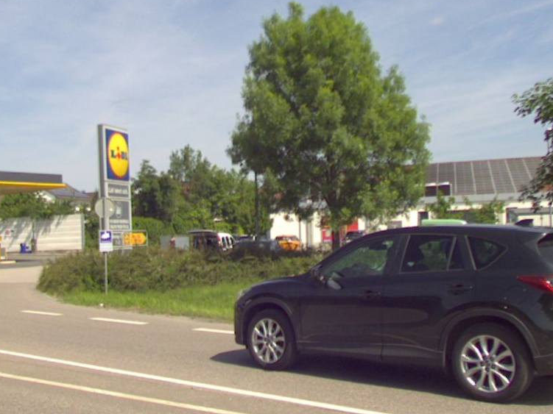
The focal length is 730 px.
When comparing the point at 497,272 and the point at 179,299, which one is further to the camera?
the point at 179,299

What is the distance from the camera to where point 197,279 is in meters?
20.8

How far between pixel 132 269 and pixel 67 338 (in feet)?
30.7

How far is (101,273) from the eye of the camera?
869 inches

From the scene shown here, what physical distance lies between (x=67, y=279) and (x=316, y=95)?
10.1 metres

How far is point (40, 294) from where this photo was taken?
24.0 metres

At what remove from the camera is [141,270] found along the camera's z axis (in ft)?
70.5

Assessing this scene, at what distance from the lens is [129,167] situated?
29.6 m

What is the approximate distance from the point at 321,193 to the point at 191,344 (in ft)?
39.7

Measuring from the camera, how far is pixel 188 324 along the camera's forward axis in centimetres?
1452

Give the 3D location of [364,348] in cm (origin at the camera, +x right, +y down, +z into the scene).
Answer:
(91, 146, 785)

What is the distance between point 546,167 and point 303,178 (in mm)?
6793

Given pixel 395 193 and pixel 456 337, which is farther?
pixel 395 193

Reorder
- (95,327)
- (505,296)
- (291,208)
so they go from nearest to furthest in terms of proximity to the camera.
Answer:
(505,296)
(95,327)
(291,208)

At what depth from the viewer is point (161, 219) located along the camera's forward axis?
7783 cm

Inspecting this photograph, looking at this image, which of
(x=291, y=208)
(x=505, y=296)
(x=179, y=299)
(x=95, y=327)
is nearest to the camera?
(x=505, y=296)

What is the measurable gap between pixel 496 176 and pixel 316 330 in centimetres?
7474

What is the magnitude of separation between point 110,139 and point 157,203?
157 ft

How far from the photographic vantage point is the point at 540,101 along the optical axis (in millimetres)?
22305

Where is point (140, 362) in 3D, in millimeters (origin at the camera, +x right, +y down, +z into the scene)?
(-1790, 1981, 9412)

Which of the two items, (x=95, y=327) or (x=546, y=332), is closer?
(x=546, y=332)

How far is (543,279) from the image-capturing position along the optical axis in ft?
22.1

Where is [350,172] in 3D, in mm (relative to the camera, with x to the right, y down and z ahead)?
(1933, -878, 20106)
